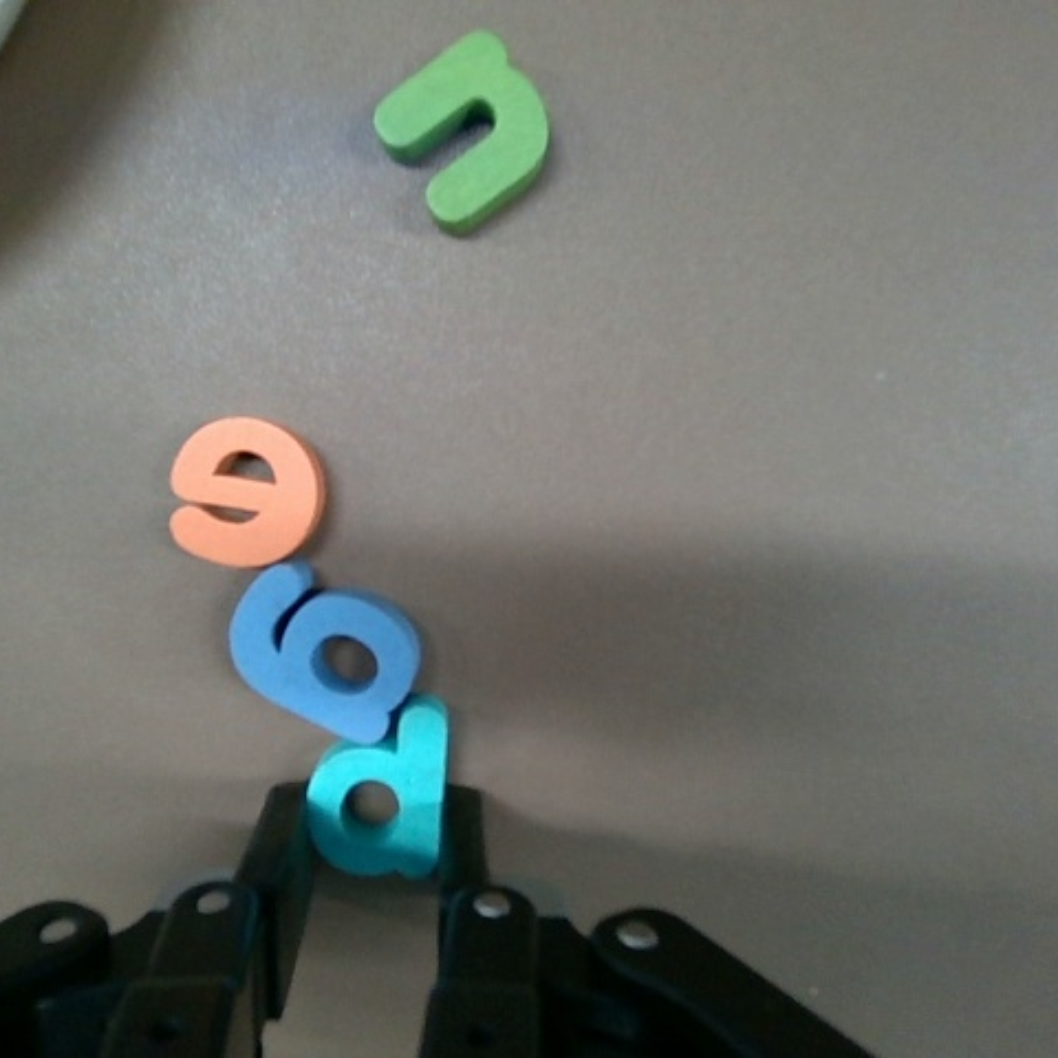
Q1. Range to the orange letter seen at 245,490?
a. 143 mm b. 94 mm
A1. a.

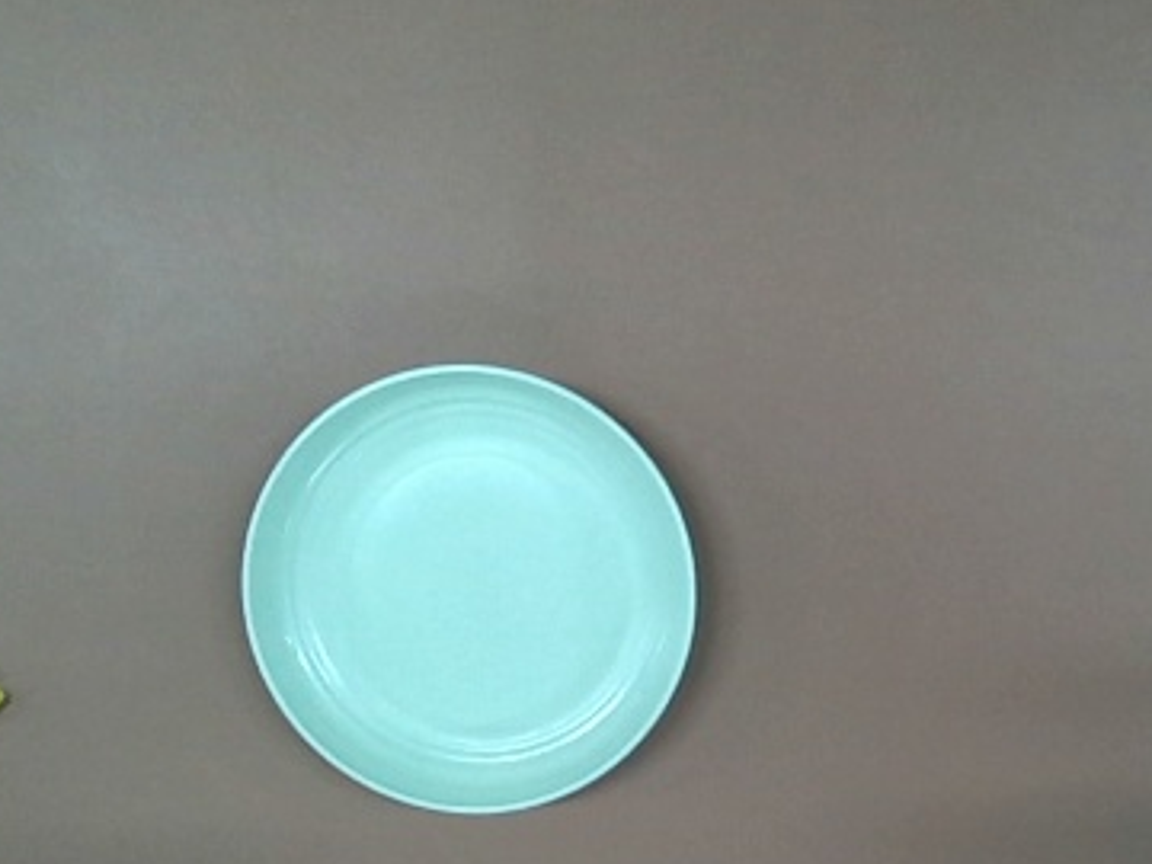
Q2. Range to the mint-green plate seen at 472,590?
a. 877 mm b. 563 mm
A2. b.

